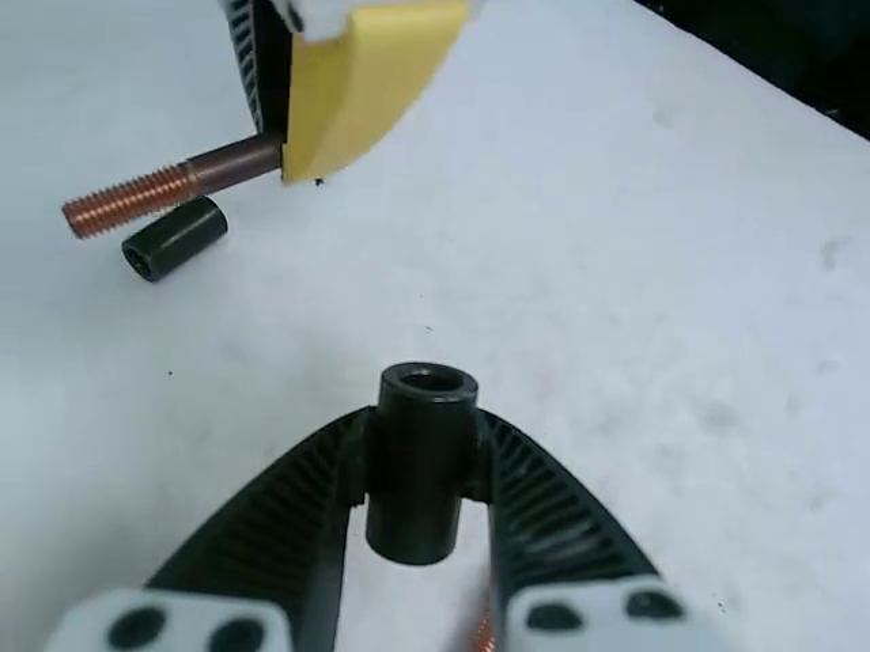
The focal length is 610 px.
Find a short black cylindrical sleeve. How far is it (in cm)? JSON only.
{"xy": [423, 463], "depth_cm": 12.2}
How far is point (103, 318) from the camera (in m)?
0.22
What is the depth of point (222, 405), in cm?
21.0
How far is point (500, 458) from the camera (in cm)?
11.4
